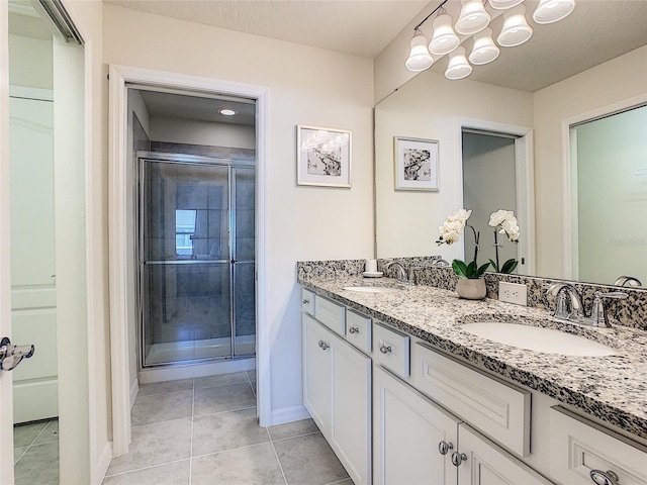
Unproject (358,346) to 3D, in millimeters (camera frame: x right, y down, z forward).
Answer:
(145, 432, 1411)

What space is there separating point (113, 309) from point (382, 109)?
6.69ft

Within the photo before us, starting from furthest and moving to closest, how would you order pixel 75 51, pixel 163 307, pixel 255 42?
pixel 163 307, pixel 255 42, pixel 75 51

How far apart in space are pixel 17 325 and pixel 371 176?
6.52 feet

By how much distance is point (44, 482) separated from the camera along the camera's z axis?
128cm

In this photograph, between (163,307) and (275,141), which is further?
(163,307)

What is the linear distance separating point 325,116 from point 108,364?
1937 millimetres

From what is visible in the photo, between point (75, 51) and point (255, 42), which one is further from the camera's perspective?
point (255, 42)

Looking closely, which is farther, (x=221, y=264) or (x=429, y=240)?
(x=221, y=264)

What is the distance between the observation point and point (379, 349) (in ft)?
4.10

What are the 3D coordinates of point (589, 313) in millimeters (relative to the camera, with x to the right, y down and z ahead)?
(868, 232, 1104)

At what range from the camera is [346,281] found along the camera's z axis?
81.5 inches

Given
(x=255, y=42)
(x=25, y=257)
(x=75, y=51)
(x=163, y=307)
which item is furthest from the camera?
(x=163, y=307)

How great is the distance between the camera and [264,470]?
1.69 m

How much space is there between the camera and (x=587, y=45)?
116 centimetres

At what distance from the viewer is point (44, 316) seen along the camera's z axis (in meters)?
1.31

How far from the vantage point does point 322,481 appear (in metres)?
1.60

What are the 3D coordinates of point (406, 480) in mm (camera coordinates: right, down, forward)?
(270, 771, 1098)

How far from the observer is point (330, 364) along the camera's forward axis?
170 cm

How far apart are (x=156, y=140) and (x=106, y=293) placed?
207cm

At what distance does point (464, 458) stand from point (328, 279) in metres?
1.38

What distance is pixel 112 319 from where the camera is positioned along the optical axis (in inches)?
71.3

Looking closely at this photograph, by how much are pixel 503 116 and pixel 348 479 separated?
5.94ft
